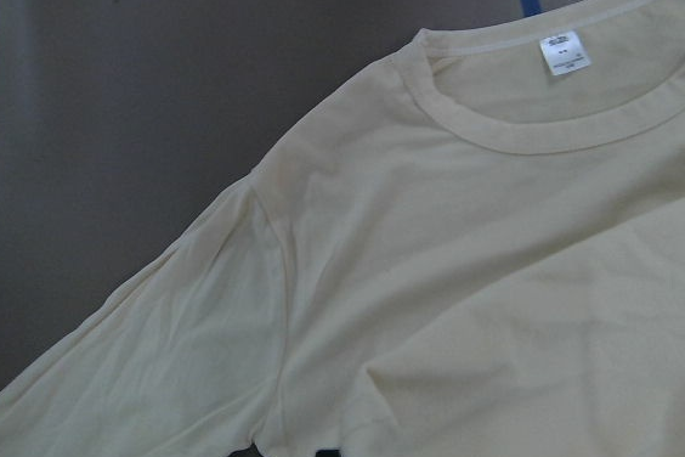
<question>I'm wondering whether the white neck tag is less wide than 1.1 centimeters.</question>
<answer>No</answer>
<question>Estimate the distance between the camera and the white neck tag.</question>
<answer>~32 centimeters</answer>
